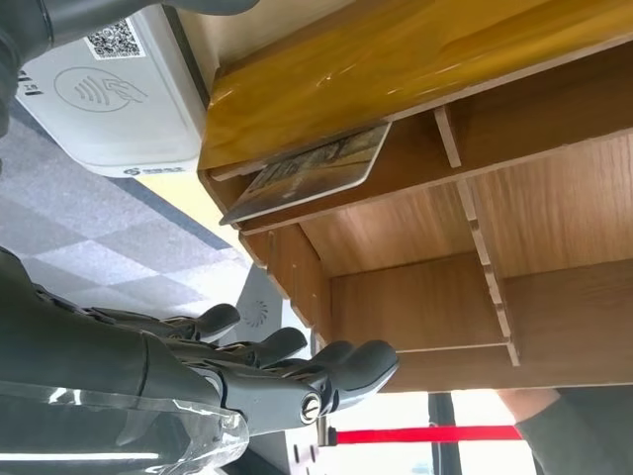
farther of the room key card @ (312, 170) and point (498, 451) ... point (498, 451)
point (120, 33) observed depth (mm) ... 170
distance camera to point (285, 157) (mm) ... 173
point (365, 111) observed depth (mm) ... 157
